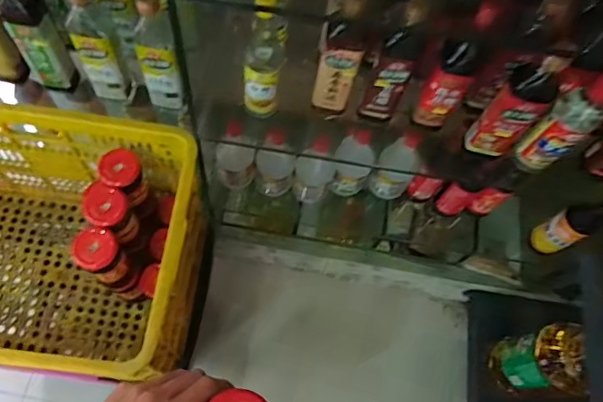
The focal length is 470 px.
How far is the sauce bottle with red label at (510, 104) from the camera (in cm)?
72.6
